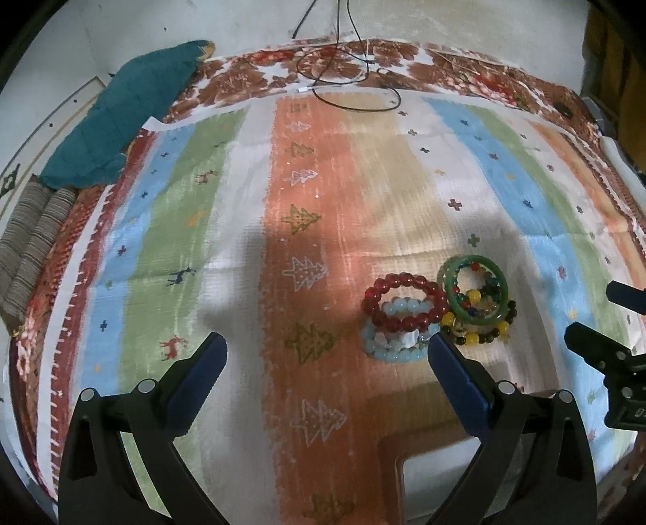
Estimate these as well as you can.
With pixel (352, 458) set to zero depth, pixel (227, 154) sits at 0.193 m.
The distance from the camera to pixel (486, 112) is 0.428 m.
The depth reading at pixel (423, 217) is 0.269 m.
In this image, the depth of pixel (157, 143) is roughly 0.404 m.
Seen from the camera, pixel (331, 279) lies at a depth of 0.234 m.
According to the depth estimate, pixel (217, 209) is 0.284 m from the camera.
